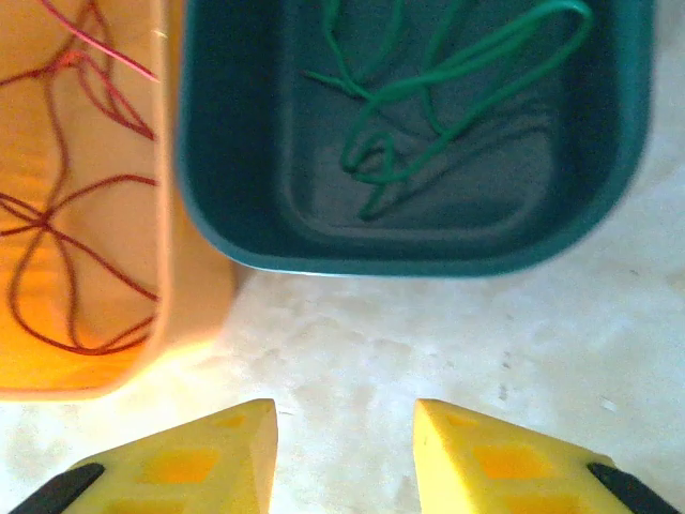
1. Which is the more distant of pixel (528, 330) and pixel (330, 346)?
Pixel (330, 346)
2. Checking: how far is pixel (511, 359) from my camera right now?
18.3 centimeters
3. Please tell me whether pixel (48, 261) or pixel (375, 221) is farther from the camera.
Pixel (48, 261)
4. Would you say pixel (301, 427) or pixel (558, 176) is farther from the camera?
Pixel (301, 427)
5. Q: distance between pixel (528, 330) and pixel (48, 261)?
27.8 centimeters
